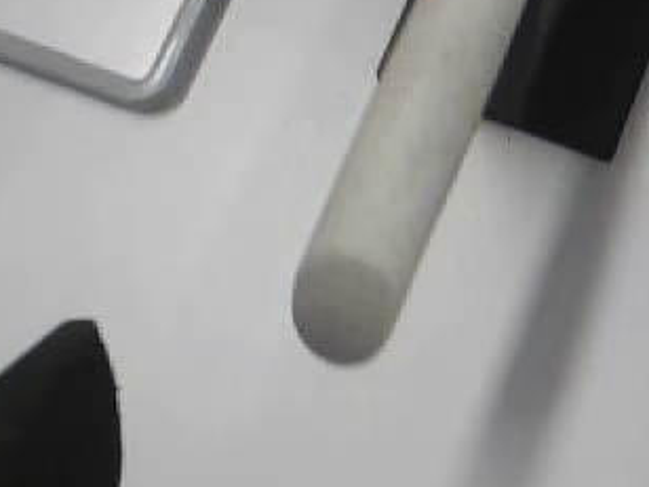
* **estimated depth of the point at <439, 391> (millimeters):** 302
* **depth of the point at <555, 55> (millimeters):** 307
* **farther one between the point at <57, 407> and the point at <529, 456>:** point at <529, 456>
